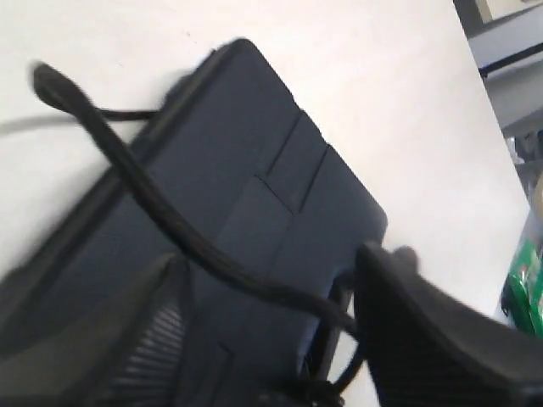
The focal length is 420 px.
What distance is point (232, 347) from the camera at?
A: 24.5cm B: 17.0cm C: 11.7cm
=> A
Distance from camera: which is greater, point (392, 114) or point (152, 252)?
A: point (392, 114) B: point (152, 252)
=> A
What depth does the camera see point (478, 46) at?
A: 186.8cm B: 57.3cm C: 103.5cm
=> C
What is the depth value of point (126, 109)?
A: 29.7cm B: 17.2cm C: 51.2cm
=> A
Estimate the distance from the camera to point (313, 312).
A: 14.0cm B: 29.0cm
=> B
If I'm looking through this camera, how far away is point (287, 22)?
A: 22.3cm B: 45.2cm
=> B
